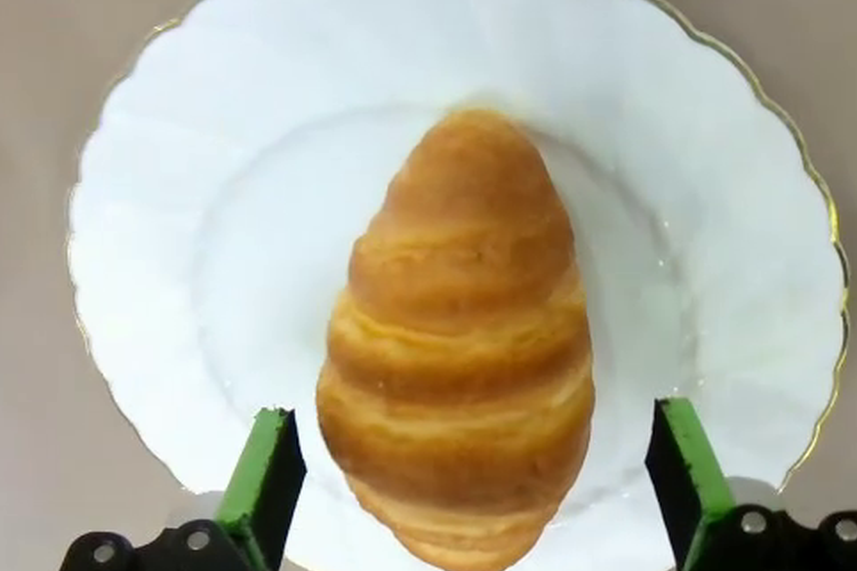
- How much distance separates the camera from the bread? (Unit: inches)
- around 5.1 inches
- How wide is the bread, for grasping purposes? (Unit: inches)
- around 2.4 inches
